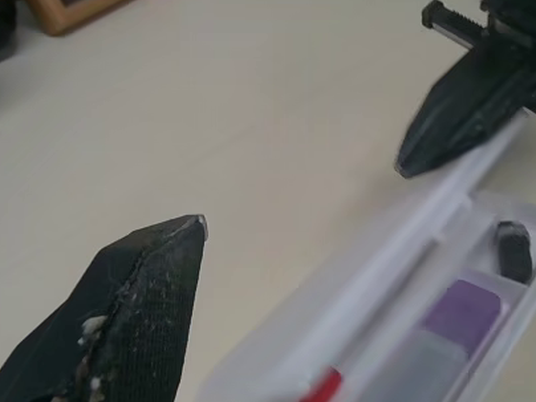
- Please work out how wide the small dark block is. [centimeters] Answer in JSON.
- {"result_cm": 1.7}
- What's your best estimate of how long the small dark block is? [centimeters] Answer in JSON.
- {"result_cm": 3.1}
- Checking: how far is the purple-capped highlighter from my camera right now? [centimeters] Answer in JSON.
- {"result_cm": 25.9}
